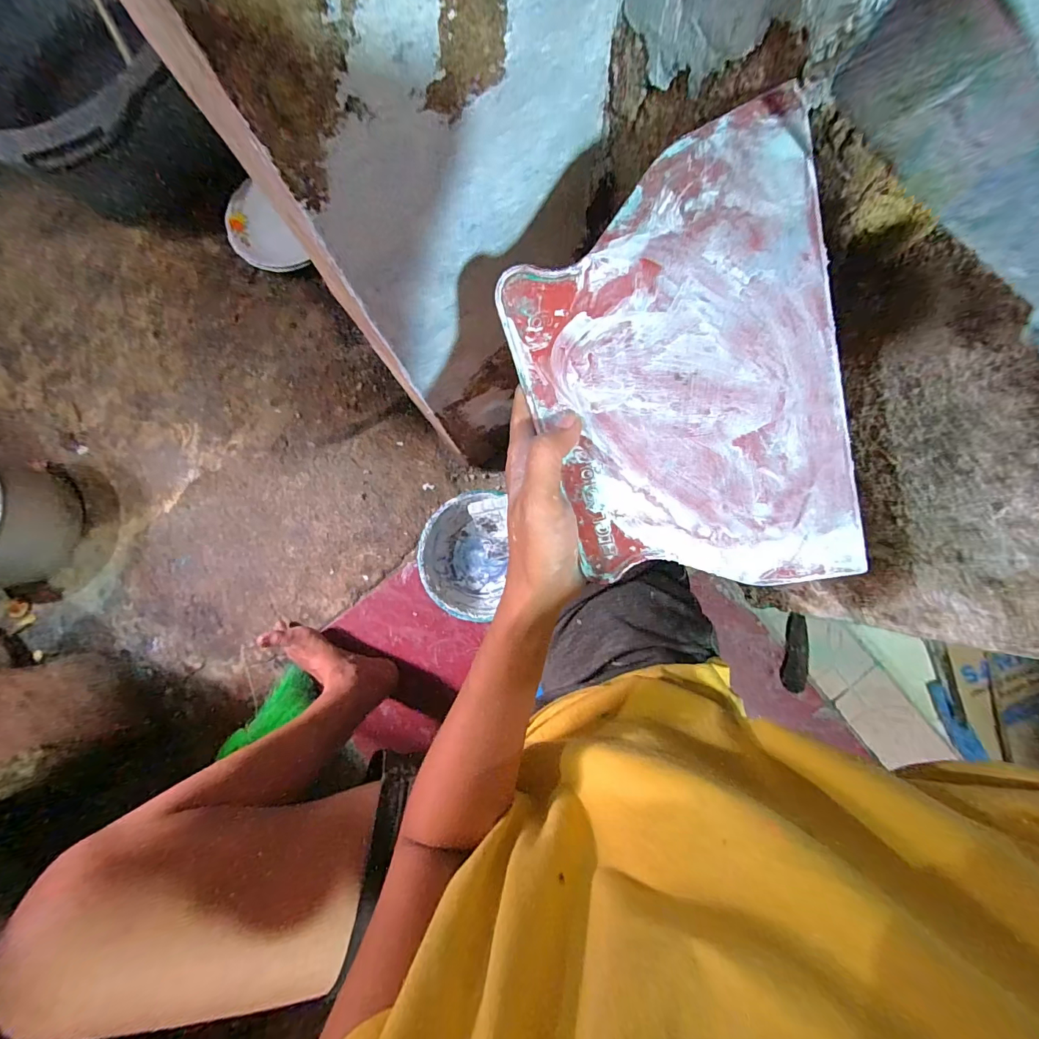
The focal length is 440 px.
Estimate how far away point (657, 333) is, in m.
0.220
